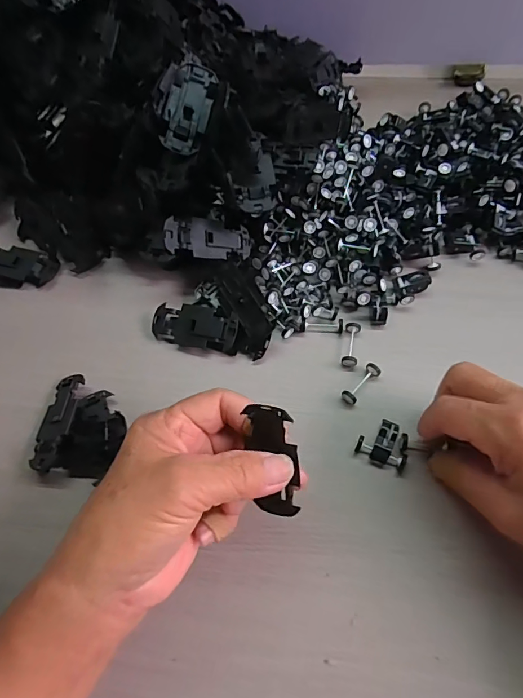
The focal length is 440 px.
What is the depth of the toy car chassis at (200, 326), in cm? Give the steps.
Edges: (153, 318), (238, 333)
Physical span ≈ 6.2 cm
Span in pixels = sqrt((238 - 153)^2 + (333 - 318)^2) = 86 px
Distance from the camera = focal length * physical span / span in pixels = 440 * 6.2 / 86 = 31.7 cm
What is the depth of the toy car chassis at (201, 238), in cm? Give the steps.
Edges: (163, 234), (252, 244)
Physical span ≈ 6.5 cm
Span in pixels = sqrt((252 - 163)^2 + (244 - 234)^2) = 90 px
Distance from the camera = focal length * physical span / span in pixels = 440 * 6.5 / 90 = 31.8 cm
